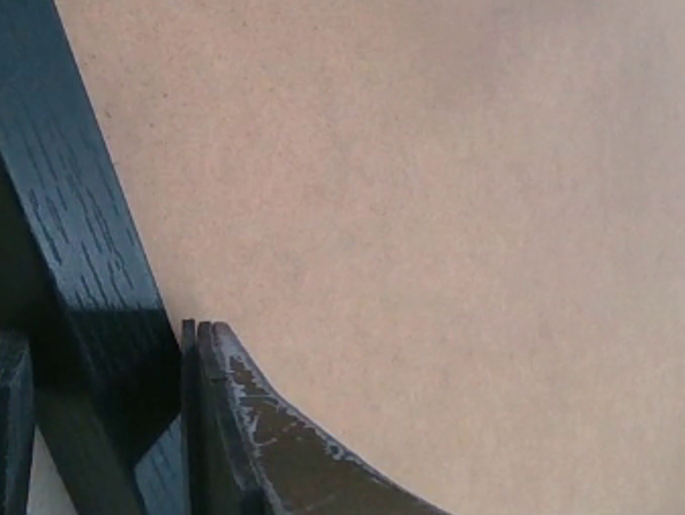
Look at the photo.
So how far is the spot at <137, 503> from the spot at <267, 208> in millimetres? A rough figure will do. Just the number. 63
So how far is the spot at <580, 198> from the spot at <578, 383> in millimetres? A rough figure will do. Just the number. 59
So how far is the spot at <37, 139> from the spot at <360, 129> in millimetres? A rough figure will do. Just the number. 91
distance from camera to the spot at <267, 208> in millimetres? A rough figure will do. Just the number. 177
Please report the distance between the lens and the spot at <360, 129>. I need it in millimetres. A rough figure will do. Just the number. 198
